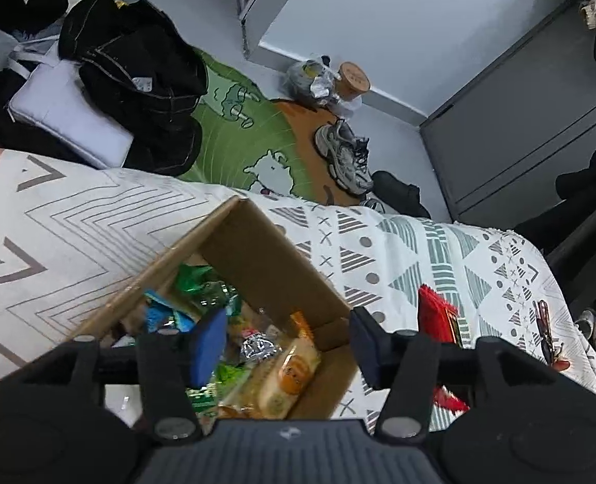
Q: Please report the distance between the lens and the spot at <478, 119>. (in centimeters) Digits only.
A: 145.5
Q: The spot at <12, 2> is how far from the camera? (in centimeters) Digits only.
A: 63.6
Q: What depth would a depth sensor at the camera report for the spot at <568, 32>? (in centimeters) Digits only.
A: 106.0
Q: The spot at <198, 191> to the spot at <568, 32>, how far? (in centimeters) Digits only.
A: 155.8
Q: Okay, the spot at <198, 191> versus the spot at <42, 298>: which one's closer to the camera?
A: spot at <42, 298>
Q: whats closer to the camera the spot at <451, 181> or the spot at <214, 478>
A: spot at <214, 478>
